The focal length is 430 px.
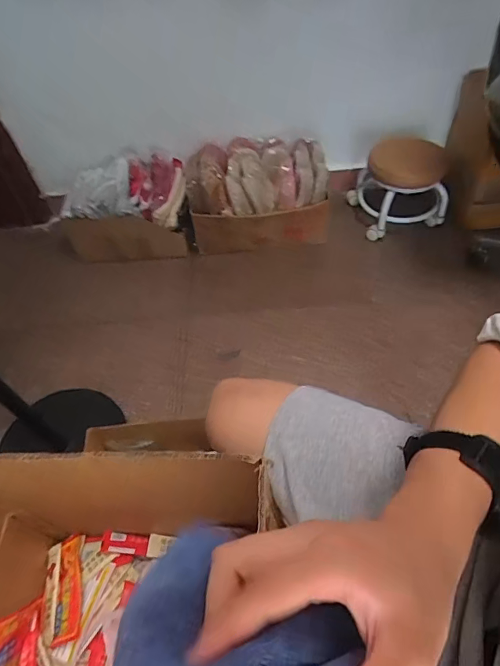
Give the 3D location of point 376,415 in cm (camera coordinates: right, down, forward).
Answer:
(14.4, 9.5, 49.3)

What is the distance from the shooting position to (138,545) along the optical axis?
71.9 cm

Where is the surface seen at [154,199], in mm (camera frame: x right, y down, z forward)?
(-340, -474, 1531)

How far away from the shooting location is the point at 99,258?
165.3cm

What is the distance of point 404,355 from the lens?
4.305ft

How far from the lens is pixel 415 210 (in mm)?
1577

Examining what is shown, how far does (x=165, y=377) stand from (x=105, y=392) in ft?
0.607

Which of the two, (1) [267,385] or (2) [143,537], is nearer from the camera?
(1) [267,385]

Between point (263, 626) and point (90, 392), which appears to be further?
point (90, 392)

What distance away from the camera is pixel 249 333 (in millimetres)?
1335

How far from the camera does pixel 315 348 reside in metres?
1.340

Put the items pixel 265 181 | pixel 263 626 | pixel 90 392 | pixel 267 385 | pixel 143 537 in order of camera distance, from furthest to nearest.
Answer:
pixel 265 181
pixel 90 392
pixel 143 537
pixel 267 385
pixel 263 626

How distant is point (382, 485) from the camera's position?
0.435 m

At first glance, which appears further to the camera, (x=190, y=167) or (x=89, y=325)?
(x=190, y=167)

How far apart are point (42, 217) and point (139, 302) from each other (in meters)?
0.729

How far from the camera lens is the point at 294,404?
0.521m

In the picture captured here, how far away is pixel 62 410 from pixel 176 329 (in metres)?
0.423

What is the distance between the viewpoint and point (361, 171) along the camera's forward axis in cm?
172.8

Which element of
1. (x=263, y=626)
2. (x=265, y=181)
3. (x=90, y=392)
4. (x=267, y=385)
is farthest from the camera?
(x=265, y=181)

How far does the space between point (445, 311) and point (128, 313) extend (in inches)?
39.80

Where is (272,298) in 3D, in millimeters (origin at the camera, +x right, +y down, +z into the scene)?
(94, -142, 1776)

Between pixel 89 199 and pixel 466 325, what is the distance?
129.9 centimetres

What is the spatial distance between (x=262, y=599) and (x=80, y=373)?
1238 mm
